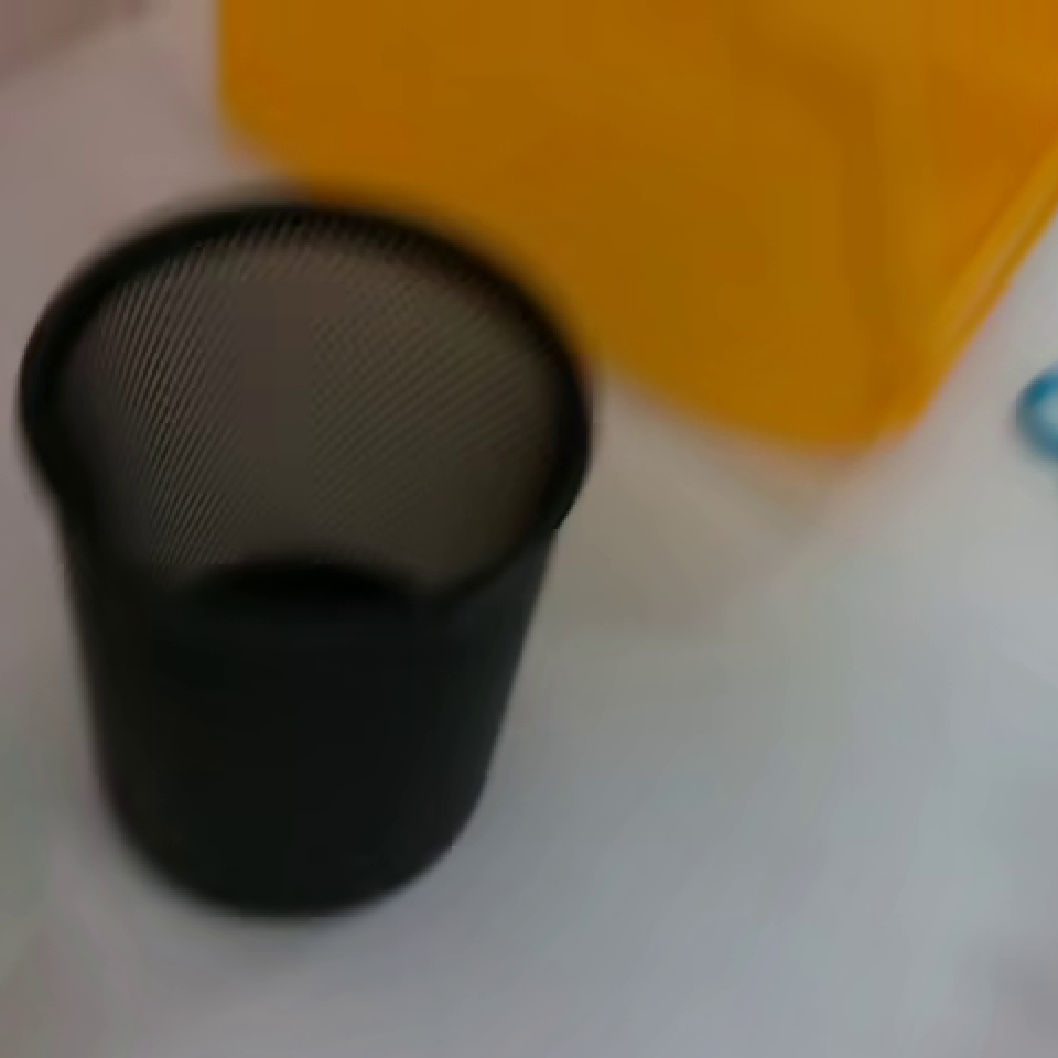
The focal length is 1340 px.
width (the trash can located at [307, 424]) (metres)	0.08
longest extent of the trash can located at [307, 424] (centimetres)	13
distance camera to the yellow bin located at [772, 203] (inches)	11
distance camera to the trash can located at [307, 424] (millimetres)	249
